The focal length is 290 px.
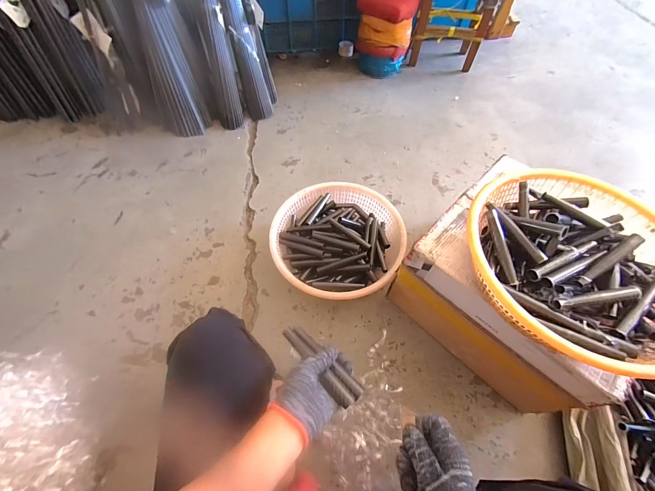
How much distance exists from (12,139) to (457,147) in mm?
1868

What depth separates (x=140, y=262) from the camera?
37.45 inches

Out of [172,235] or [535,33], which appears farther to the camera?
[535,33]

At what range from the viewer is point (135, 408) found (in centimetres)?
73.2

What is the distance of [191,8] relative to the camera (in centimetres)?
106.5

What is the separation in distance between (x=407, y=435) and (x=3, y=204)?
149.3 centimetres

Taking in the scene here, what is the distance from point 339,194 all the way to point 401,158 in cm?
38.6

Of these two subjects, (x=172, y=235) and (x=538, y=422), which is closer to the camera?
(x=538, y=422)

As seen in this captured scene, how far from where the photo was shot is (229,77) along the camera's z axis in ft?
3.962

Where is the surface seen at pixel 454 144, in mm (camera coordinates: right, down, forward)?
(550, -440, 1271)

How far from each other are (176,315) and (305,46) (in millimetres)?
1499

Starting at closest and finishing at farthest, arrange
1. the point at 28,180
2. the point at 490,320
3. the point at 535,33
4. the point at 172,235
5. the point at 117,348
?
the point at 490,320 < the point at 117,348 < the point at 172,235 < the point at 28,180 < the point at 535,33

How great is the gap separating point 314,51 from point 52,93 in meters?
1.225

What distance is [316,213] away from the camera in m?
0.956

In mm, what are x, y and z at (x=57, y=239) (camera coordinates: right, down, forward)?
(-910, -22, 987)

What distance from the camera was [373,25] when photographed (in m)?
1.330

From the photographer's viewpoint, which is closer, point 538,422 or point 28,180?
point 538,422

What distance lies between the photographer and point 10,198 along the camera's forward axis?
3.520 ft

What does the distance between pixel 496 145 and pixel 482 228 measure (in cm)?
88.1

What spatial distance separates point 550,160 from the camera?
1.261 metres

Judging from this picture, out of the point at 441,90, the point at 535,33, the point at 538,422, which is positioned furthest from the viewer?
the point at 535,33

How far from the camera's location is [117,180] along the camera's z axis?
44.47 inches

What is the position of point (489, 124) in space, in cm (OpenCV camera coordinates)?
(74.9, -56.0, 134.9)
